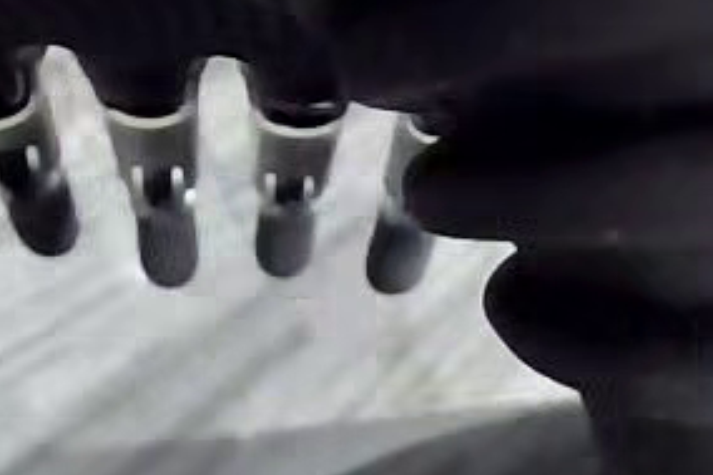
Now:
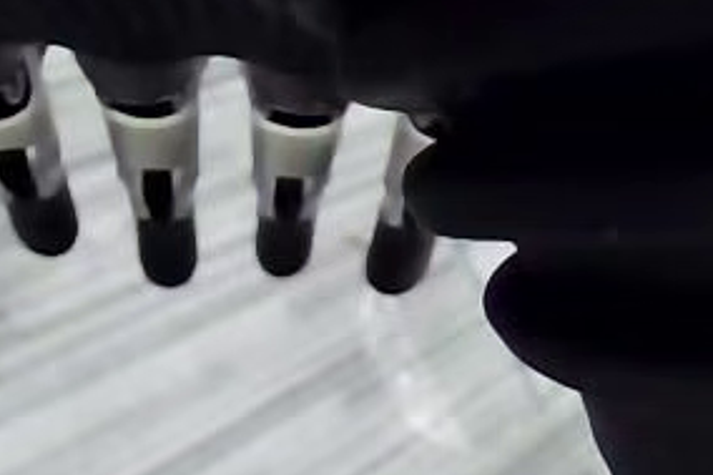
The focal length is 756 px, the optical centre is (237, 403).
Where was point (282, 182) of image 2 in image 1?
moved
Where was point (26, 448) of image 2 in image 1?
out of view
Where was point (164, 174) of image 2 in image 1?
on the gripper
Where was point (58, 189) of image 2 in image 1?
on the gripper
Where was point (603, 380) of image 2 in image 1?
on the gripper
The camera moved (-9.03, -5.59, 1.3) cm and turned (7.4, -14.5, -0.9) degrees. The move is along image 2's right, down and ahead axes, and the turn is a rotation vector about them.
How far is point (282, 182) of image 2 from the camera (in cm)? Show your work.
Match in image 1: it moved, so can't triangulate
Depth: about 16.3 cm
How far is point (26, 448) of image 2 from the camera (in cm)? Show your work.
Match in image 1: out of view, so can't triangulate
Depth: about 59.5 cm
